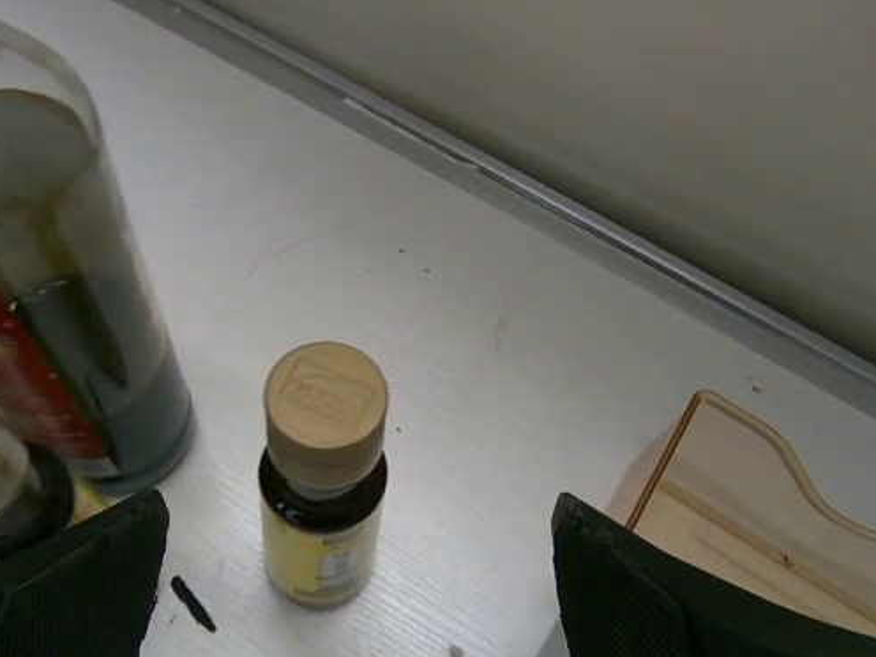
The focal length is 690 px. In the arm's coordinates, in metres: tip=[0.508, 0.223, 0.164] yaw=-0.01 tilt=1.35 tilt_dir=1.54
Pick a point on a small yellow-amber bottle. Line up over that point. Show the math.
Small yellow-amber bottle: at (324, 474)
Going straight down, the gripper lands at: (329, 631)
Gap right in the image ≈ -0.007 m
Gap up in the image ≈ 0.012 m
Image right, in the arm's axes = (cos(yaw), sin(yaw)) = (cos(-0.01), sin(-0.01)) = (1.000, -0.010)
Image up, in the arm's axes = (-sin(yaw), cos(yaw)) = (0.010, 1.000)
Move = gap right × image right + gap up × image up = -0.007 × (1.000, -0.010) + 0.012 × (0.010, 1.000) = (-0.007, 0.012) m
Target = tip + move = (0.508, 0.223) + (-0.007, 0.012) = (0.501, 0.235) m
Length of the move = √((-0.007)² + 0.012²) = 0.014 m
Already lined up (within 0.02 m)? 0.014 < 0.02, so yes
